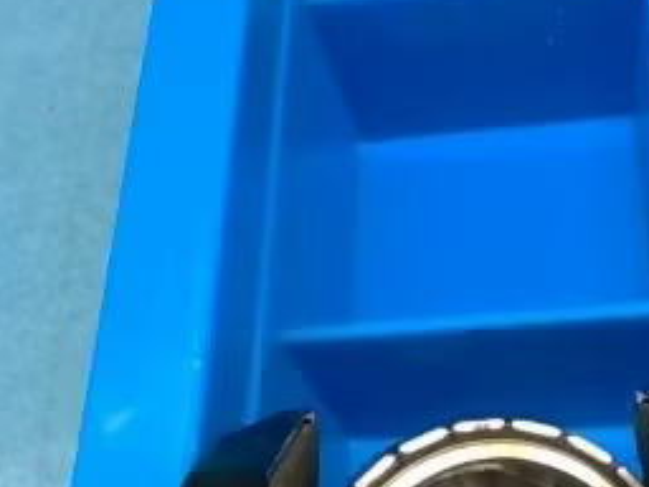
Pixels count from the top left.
<question>What's the z-distance of point (348, 363) from the camera? (in metres)</question>
<answer>Approximately 0.130m.</answer>
<question>Report the point-to-point distance between point (363, 11) and point (308, 483). (in metres)</question>
<answer>I get 0.080m.</answer>
<question>Point (3, 267) closer than point (308, 483)? Return a boolean.</question>
<answer>False</answer>
<question>Give the depth of point (8, 39) relative to the camera. (in metres)</question>
<answer>Estimated at 0.232m.</answer>
